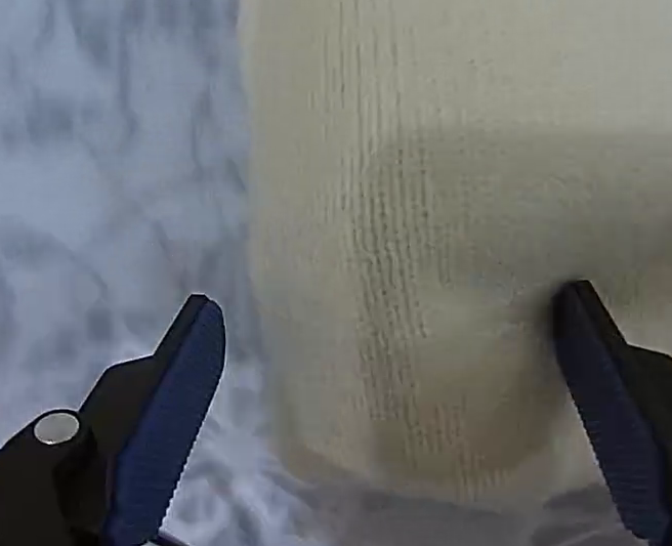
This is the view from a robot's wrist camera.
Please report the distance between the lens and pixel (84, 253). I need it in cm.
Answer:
16.6 centimeters.
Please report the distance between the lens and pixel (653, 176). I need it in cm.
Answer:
10.8 centimeters.
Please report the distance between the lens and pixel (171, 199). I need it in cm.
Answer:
16.8 centimeters.
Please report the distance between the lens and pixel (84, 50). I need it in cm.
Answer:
17.1 centimeters.
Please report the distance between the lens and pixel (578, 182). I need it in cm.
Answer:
10.7 centimeters.
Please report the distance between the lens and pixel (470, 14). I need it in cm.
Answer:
10.6 centimeters.
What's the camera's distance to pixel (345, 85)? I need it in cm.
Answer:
10.6 centimeters.
